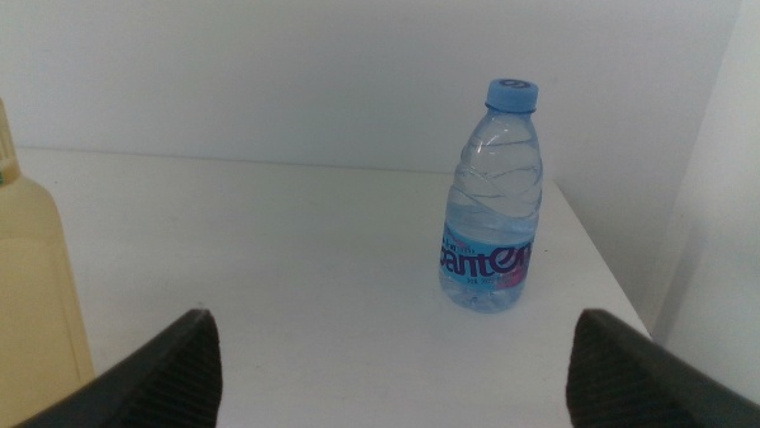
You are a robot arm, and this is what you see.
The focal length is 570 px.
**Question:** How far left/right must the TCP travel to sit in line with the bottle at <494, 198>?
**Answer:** Looks like 75mm to the right.

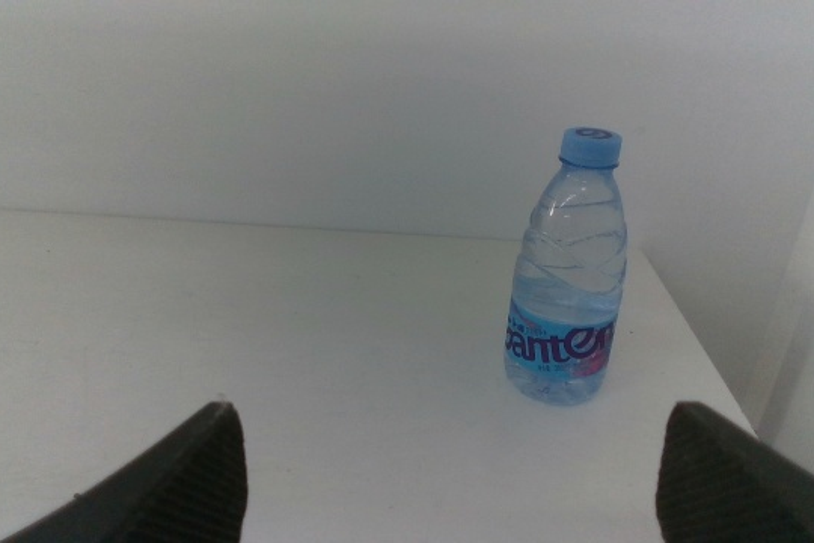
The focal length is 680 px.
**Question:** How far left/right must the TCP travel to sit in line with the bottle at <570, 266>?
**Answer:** Looks like 75mm to the right.

